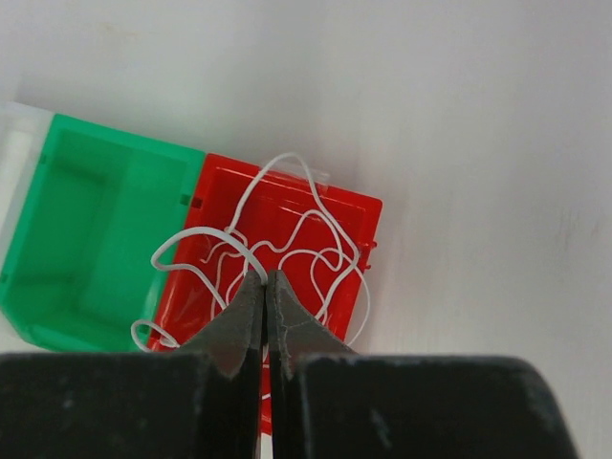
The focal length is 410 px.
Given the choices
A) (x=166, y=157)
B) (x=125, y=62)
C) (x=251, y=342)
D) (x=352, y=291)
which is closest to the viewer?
(x=251, y=342)

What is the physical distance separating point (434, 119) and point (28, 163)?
35.0 cm

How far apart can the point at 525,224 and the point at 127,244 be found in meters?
0.32

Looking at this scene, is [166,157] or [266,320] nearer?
[266,320]

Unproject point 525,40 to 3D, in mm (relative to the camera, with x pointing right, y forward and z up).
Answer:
(175, 347, 152)

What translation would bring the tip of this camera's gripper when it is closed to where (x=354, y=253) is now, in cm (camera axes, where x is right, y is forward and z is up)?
(4.4, 11.3, 0.2)

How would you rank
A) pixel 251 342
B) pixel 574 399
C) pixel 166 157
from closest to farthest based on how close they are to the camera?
pixel 251 342
pixel 166 157
pixel 574 399

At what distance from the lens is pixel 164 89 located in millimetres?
364

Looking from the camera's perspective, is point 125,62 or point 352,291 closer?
point 352,291

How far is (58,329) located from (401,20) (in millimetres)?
377

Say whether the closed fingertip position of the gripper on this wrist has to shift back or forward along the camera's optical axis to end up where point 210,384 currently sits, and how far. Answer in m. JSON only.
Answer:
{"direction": "back", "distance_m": 0.111}

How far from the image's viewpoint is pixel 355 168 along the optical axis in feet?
1.13

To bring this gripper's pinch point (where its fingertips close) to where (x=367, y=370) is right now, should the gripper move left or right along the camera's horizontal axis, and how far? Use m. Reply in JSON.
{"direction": "right", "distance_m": 0.020}

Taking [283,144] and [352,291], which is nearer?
[352,291]

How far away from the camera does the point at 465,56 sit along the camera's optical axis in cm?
34.9

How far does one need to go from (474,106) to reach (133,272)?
31.5 centimetres

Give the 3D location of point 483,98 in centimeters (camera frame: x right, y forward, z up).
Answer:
(14.1, 34.4, 10.5)

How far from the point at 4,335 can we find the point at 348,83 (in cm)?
38.0

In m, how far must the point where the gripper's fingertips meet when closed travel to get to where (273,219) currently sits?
0.19

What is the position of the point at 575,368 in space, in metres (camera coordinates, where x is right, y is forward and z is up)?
(0.195, 0.318, -0.102)

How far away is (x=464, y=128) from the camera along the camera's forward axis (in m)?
0.34

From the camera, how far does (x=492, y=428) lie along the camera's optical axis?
32 mm

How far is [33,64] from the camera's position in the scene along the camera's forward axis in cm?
37.7

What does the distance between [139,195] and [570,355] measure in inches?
14.27

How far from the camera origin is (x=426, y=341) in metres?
0.33

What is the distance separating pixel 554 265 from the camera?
1.071 ft

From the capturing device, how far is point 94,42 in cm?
37.5
